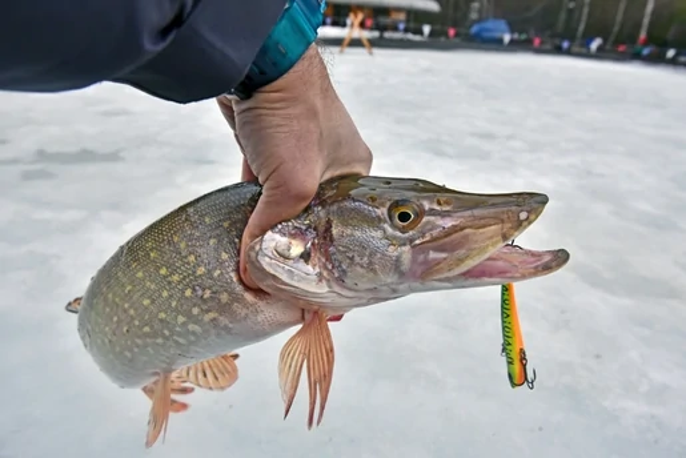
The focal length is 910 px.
For this image, determine the depth of the fish. Use a full sentence.

The fish sits 548 millimetres from the camera.

Say the depth of the fishing lure at (513, 341). Use a full sentence.

The z-distance from the camera to the fishing lure at (513, 341) is 609 millimetres.

Please compute the straight-line distance between the fish at (297, 280) and the fishing lure at (513, 341). Use a full sentence.

The distance from the fish at (297, 280) to the fishing lure at (513, 341) is 161 millimetres.

